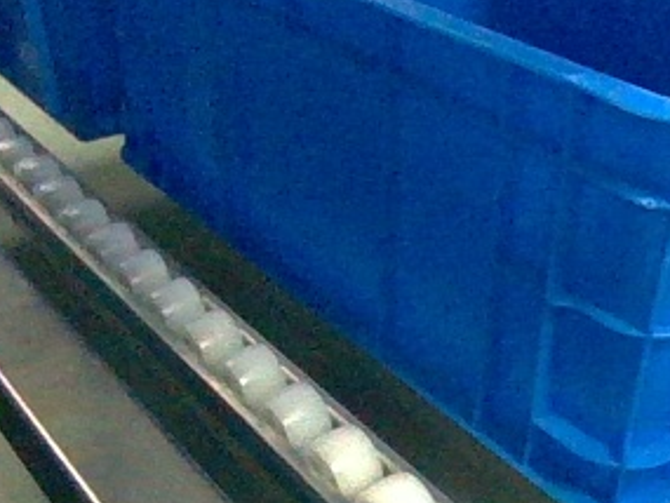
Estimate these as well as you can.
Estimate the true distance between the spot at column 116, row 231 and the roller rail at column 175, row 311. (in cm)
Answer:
I'd say 9.3 cm.
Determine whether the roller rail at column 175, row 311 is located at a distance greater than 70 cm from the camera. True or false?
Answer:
False
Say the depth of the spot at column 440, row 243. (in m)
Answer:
That's 0.371 m.
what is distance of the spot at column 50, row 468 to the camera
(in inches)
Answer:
Its depth is about 15.1 in.
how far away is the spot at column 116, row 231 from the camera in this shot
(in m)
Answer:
The spot at column 116, row 231 sits about 0.573 m away.
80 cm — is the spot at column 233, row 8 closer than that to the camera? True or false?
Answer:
True
